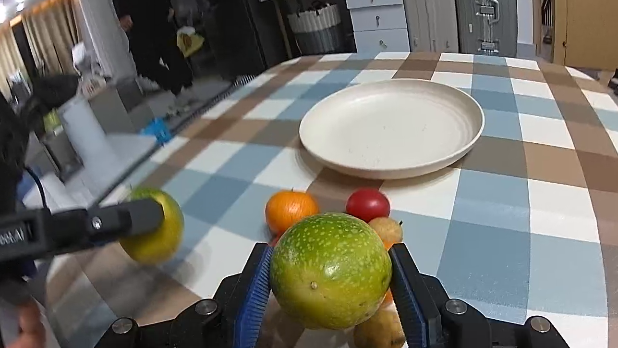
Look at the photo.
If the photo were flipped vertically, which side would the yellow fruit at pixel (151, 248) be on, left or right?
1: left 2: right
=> 1
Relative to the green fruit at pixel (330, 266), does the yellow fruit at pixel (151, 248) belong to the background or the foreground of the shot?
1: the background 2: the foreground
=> 1
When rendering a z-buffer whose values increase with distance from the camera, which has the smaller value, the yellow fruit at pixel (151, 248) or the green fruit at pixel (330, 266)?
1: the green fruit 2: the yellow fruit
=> 1
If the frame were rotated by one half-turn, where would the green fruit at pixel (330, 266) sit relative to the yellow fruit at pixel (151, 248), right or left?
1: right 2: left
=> 2
